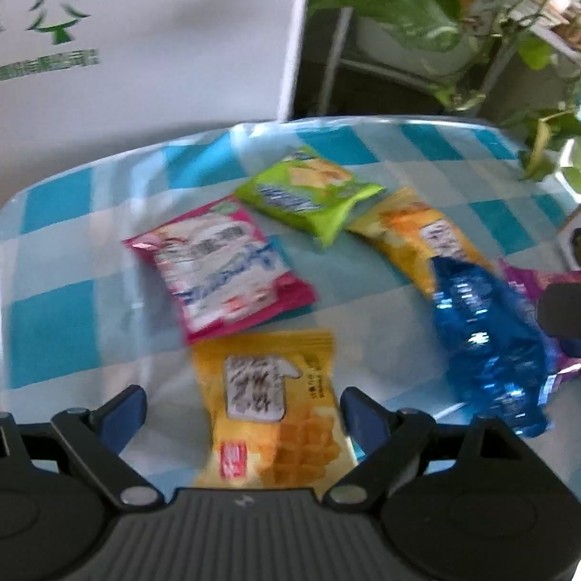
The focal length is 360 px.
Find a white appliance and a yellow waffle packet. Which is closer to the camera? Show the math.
White appliance: pixel (134, 49), depth ≈ 21.1 cm
Yellow waffle packet: pixel (272, 407), depth ≈ 13.3 cm
Compare the depths: 13.3 < 21.1
Closer to the camera: yellow waffle packet
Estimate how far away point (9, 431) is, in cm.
7.4
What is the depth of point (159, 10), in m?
0.179
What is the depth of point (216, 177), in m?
0.230
